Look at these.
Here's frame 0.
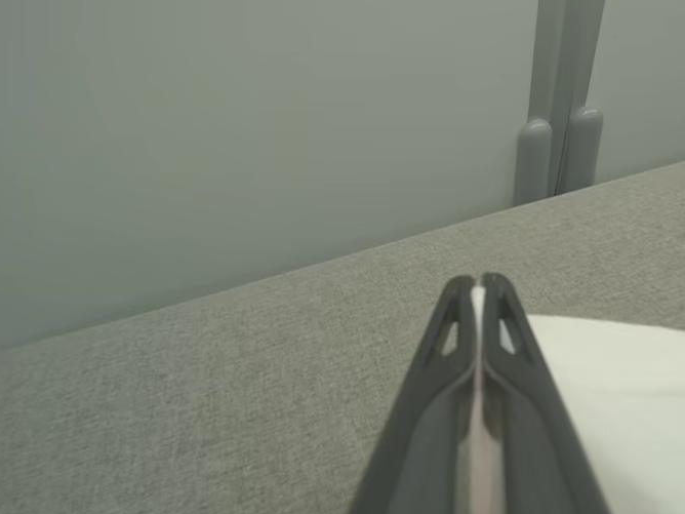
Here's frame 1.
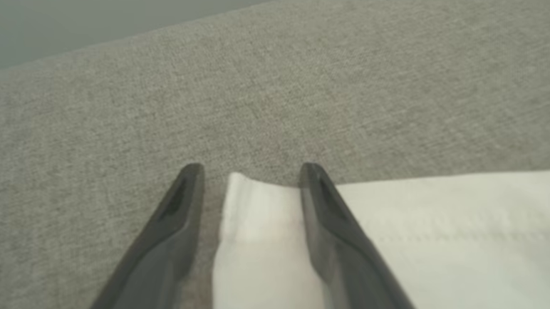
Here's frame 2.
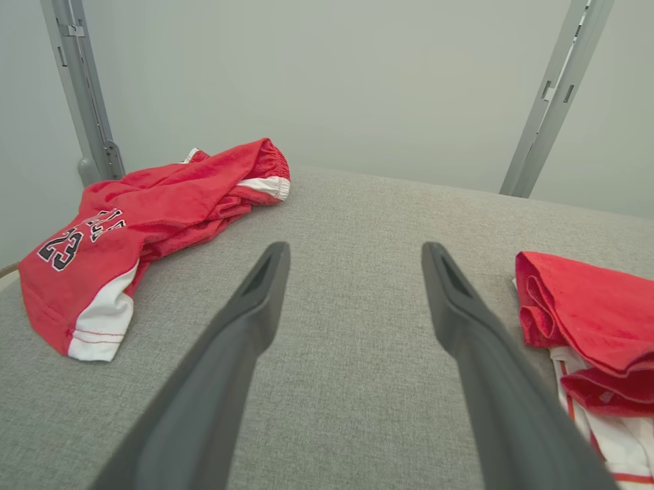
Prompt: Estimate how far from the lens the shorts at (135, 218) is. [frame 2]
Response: 267 millimeters.

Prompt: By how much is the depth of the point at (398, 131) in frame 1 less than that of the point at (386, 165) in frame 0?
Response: 370 millimeters.

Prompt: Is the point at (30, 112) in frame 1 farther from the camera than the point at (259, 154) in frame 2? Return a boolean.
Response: False

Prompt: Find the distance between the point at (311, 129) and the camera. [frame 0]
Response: 457 millimeters.

